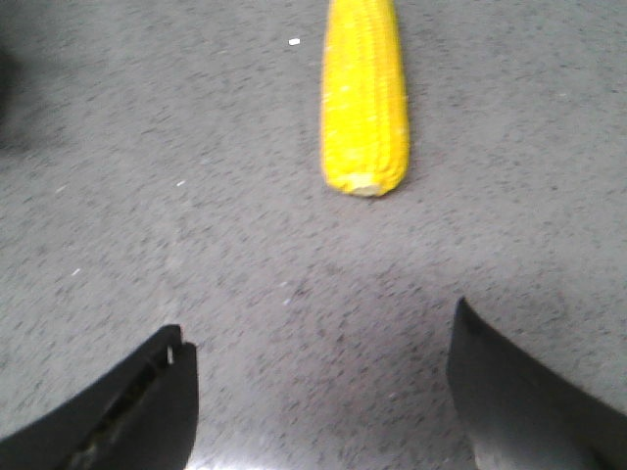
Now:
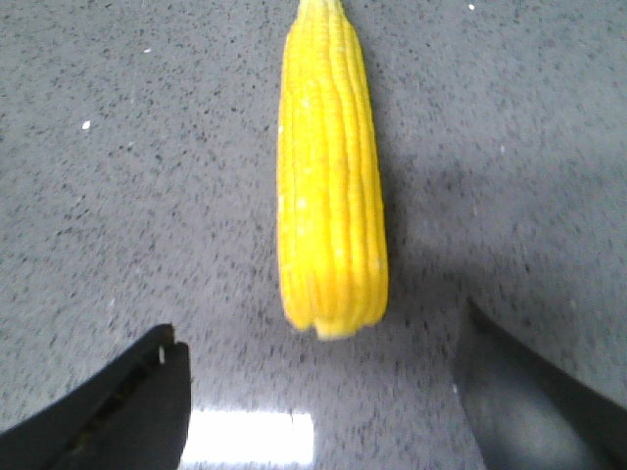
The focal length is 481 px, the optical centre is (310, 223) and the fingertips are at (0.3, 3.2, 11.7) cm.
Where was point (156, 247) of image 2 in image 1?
[221, 144]
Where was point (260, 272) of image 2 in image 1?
[302, 163]
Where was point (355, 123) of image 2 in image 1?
[386, 39]
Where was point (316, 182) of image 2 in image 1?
[355, 73]
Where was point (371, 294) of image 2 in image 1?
[395, 152]
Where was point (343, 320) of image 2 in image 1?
[372, 171]
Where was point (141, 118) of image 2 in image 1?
[214, 55]
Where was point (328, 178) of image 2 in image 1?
[365, 71]
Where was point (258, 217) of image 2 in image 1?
[304, 124]
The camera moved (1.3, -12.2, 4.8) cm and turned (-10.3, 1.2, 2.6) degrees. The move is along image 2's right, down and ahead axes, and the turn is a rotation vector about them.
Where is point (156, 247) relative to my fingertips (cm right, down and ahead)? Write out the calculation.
Match in image 1: (221, 144)
Lens distortion: small
Without the rotation = (221, 144) rotated by (10.3, -1.2, -2.6) degrees = (200, 56)
Shift in y = 56 - 247 = -191 px
Pixels from centre = 56 - 223 = -167 px
Depth = (focal length * move down - pixels from centre * move ahead) / shift = (481 * (-12.2) - (-167) * 4.8) / (-191) = (-5868.2 - (-801.6)) / (-191) = -5066.6 / (-191) = 26.5 cm
Right of the camera = (x - centre x) * depth / focal length = (156 - 310) * 26.5 / 481 = -8.5 cm
Down from the camera = (y - centre y) * depth / focal length = (247 - 223) * 26.5 / 481 = 1.3 cm
From the fingertips = (right, down, depth) - fingertips = (-8.5, 1.3, 26.5) - (0.3, 3.2, 11.7) = (-8.8, -1.9, 14.8) cm
If I closed now, would that point be between the fingertips? no
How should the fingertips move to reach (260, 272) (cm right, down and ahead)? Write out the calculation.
Match in image 1: (302, 163)
Lens distortion: small
Without the rotation = (302, 163) rotated by (10.3, -1.2, -2.6) degrees = (287, 73)
Shift in y = 73 - 272 = -199 px
Pixels from centre = 73 - 223 = -150 px
Depth = (focal length * move down - pixels from centre * move ahead) / shift = (481 * (-12.2) - (-150) * 4.8) / (-199) = (-5868.2 - (-720)) / (-199) = -5148.2 / (-199) = 25.9 cm
Right of the camera = (x - centre x) * depth / focal length = (260 - 310) * 25.9 / 481 = -2.7 cm
Down from the camera = (y - centre y) * depth / focal length = (272 - 223) * 25.9 / 481 = 2.6 cm
From the fingertips = (right, down, depth) - fingertips = (-2.7, 2.6, 25.9) - (0.3, 3.2, 11.7) = (-3.0, -0.6, 14.2) cm
If I closed now, would that point be between the fingertips? no
